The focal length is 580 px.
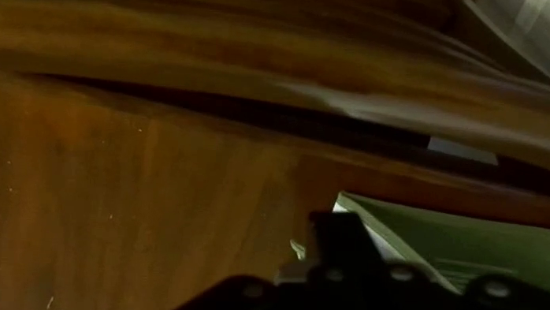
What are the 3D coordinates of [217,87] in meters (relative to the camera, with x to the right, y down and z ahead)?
(-0.014, -0.016, 0.142)

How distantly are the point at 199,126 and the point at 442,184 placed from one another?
155 mm

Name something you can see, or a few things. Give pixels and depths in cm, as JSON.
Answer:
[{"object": "wooden chair", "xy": [79, 32], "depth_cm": 13.1}]

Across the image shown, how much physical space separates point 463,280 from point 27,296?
0.317m

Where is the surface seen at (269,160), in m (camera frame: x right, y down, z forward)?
(-0.004, 0.004, 0.359)

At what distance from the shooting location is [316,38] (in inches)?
5.59

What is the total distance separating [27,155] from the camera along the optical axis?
1.168 ft

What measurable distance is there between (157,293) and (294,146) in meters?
0.162

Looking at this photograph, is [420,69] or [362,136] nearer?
[420,69]

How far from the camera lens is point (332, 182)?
36.9cm

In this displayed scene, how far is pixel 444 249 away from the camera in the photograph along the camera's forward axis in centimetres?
37.5

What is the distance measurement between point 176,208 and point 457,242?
182 millimetres

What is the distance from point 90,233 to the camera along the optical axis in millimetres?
391

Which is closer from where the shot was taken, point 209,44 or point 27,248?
point 209,44

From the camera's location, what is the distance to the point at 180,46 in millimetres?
134

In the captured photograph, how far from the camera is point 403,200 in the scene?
376 mm

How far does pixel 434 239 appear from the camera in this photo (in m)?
0.372
